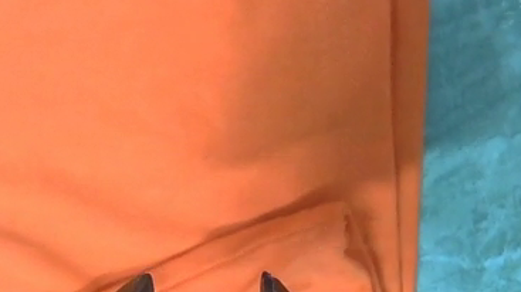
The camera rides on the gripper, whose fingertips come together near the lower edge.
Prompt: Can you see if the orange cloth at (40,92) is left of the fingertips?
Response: Yep

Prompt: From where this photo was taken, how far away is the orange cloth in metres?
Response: About 0.166 meters

